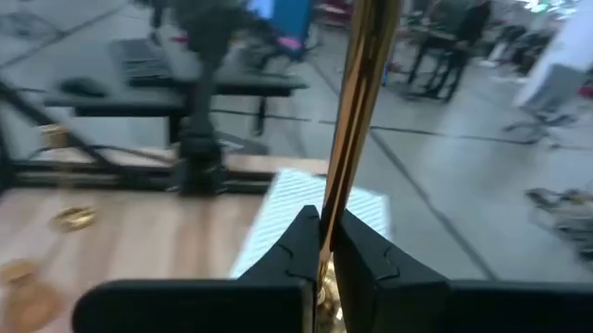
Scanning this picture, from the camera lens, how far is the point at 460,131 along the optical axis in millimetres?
4091

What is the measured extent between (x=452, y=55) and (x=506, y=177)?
2.378 m

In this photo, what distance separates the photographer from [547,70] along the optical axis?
14.293ft

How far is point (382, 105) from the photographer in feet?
14.093

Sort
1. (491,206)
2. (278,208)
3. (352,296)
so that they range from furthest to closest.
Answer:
(491,206) → (278,208) → (352,296)

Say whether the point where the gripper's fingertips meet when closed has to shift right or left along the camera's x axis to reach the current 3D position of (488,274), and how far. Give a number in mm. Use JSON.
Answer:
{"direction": "right", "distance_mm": 1256}

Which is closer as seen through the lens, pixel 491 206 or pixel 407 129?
pixel 491 206

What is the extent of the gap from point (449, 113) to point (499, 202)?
227.1 cm

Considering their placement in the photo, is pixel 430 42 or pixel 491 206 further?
pixel 430 42

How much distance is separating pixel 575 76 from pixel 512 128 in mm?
958

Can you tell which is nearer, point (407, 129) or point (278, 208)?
point (278, 208)

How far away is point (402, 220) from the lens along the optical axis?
7.353 ft

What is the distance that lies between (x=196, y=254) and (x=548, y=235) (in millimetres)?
3004

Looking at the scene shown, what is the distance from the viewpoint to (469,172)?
312.9 centimetres

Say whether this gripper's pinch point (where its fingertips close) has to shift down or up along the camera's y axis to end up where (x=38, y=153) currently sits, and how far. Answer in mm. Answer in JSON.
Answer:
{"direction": "up", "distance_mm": 53}

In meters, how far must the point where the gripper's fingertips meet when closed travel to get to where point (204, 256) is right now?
0.512

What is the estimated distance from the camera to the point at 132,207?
2.041 feet

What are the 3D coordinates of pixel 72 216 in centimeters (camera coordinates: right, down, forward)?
(-42.6, 9.3, 56.5)

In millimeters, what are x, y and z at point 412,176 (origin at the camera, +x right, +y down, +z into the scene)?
(1100, 76, 2834)

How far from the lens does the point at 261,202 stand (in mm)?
726

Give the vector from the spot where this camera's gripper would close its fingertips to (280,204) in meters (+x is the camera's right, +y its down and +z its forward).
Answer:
(-0.039, 0.045, 0.413)

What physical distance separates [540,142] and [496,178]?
198.4 centimetres

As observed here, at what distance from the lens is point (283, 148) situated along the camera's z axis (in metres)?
2.736

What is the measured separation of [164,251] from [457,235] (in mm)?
2243

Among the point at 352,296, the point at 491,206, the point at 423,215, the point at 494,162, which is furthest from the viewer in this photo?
the point at 494,162

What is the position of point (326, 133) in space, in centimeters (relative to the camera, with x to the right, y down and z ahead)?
(31.8, -36.6, 318.1)

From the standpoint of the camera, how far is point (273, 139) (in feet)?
9.311
